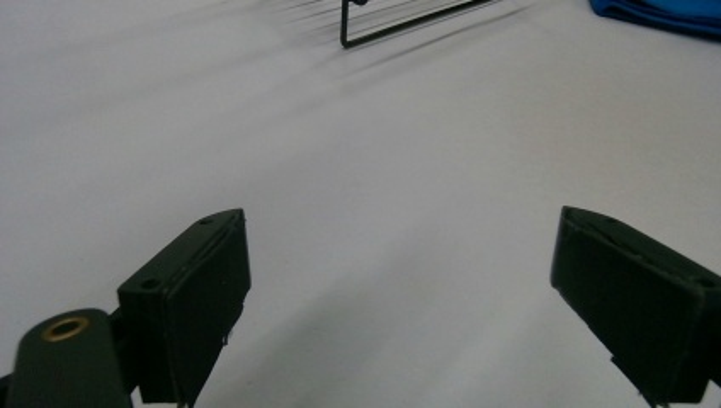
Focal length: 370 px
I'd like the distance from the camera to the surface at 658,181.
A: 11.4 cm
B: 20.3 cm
B
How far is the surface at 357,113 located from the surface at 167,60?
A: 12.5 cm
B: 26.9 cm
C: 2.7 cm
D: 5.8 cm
A
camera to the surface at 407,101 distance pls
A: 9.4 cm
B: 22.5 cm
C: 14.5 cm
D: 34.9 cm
B
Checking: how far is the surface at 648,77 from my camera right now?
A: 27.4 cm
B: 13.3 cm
A
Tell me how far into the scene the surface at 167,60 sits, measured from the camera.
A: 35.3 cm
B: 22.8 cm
B
